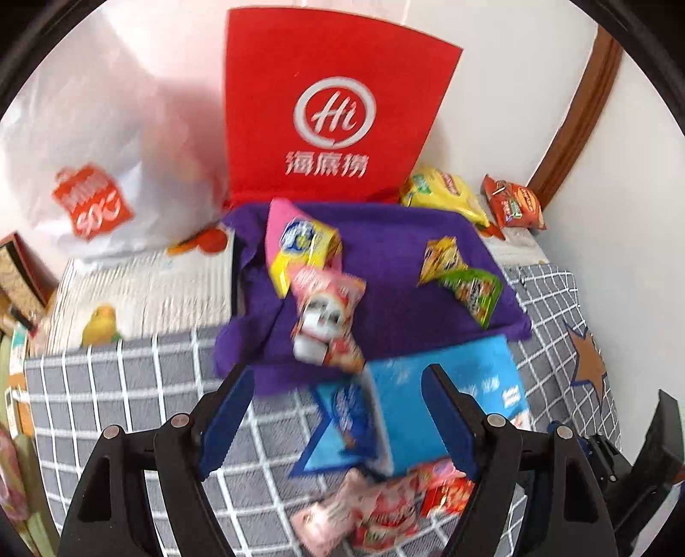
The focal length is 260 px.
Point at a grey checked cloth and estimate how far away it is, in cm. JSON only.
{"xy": [134, 385], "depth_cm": 18.3}
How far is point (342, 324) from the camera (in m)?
0.200
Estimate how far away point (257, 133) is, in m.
0.222
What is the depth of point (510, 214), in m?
0.434
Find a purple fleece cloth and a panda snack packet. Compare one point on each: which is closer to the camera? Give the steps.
Purple fleece cloth: at (400, 318), depth ≈ 27.7 cm
Panda snack packet: at (326, 294), depth ≈ 19.6 cm
Compare the depths: 19.6 < 27.7
Closer to the camera: panda snack packet
